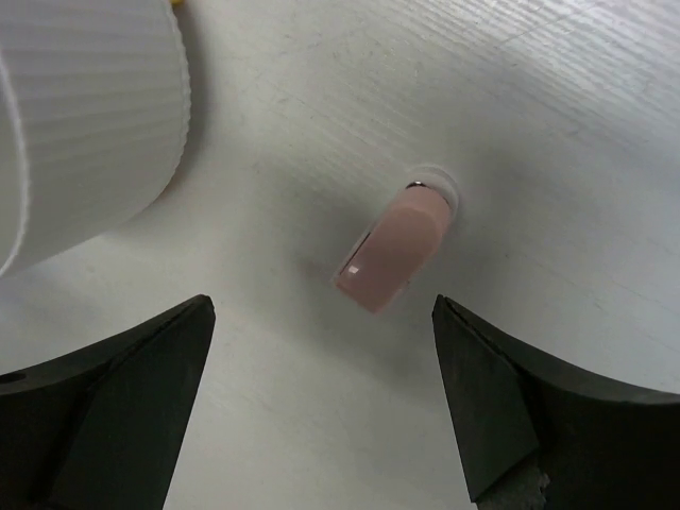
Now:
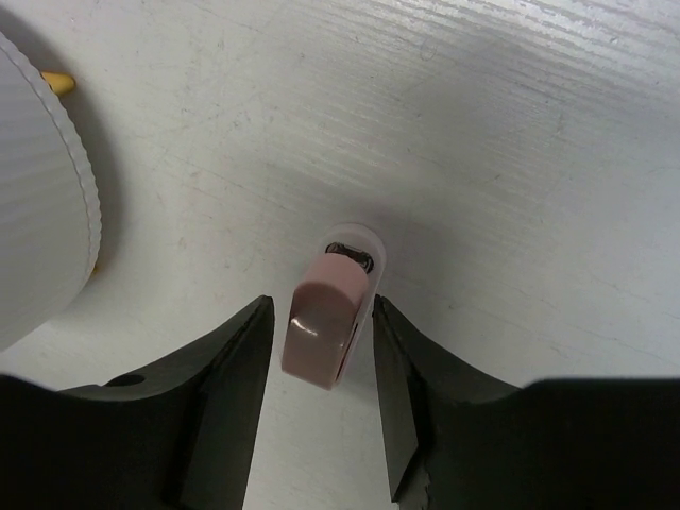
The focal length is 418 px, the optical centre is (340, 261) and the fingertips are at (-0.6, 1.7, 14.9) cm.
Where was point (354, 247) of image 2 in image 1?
[431, 186]
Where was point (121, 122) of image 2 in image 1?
[220, 42]
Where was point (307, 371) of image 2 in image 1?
[360, 292]
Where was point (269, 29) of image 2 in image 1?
out of view
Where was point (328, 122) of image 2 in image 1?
[425, 63]
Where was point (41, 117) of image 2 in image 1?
[161, 20]
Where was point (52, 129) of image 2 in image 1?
[168, 35]
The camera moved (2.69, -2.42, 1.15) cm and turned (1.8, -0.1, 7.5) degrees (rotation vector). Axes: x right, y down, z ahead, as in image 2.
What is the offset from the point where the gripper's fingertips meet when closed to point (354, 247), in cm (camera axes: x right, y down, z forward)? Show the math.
In image 1: (431, 186)
Lens distortion: small
Corrected for the turn = (431, 186) rotated by (-1.8, 0.1, -7.5) degrees = (422, 188)
Parallax in x = 422 − 354 = 68 px
Pixels from centre = 422 − 340 = 82 px
Depth = (focal length × move right − pixels from centre × move ahead) ÷ parallax = (418 × 2.69 − 82 × 1.15) ÷ 68 = (1124.42 − 94.3) ÷ 68 = 1030.12 ÷ 68 = 15.1 cm
Right of the camera = (x − centre x) × depth ÷ focal length = (354 − 340) × 15.1 ÷ 418 = 0.5 cm
Down from the camera = (y − centre y) × depth ÷ focal length = (247 − 261) × 15.1 ÷ 418 = -0.5 cm
Offset = (right, down, depth) − fingertips = (0.5, -0.5, 15.1) − (-0.6, 1.7, 14.9) = (1.1, -2.2, 0.2) cm
Between the fingers? no
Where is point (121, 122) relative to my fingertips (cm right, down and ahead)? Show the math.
In image 1: (220, 42)
Lens distortion: small
Corrected for the turn = (220, 42) rotated by (-1.8, 0.1, -7.5) degrees = (196, 76)
Parallax in x = 196 − 121 = 75 px
Pixels from centre = 196 − 340 = -144 px
Depth = (focal length × move right − pixels from centre × move ahead) ÷ parallax = (418 × 2.69 − (-144) × 1.15) ÷ 75 = (1124.42 − (-165.6)) ÷ 75 = 1290.02 ÷ 75 = 17.2 cm
Right of the camera = (x − centre x) × depth ÷ focal length = (121 − 340) × 17.2 ÷ 418 = -9.0 cm
Down from the camera = (y − centre y) × depth ÷ focal length = (122 − 261) × 17.2 ÷ 418 = -5.7 cm
Offset = (right, down, depth) − fingertips = (-9.0, -5.7, 17.2) − (-0.6, 1.7, 14.9) = (-8.4, -7.4, 2.3) cm
Between the fingers? no
